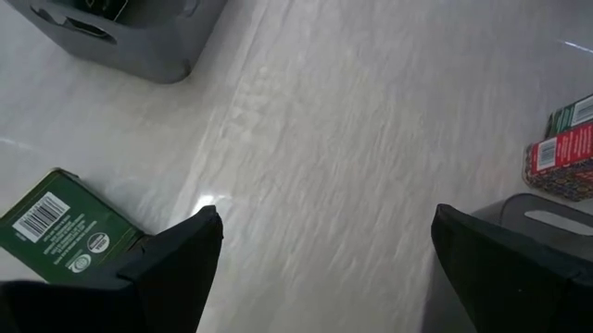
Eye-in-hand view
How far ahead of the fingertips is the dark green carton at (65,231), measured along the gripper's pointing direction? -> 8.6 cm
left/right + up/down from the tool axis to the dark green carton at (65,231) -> 17.7 cm to the left; 5.8 cm down
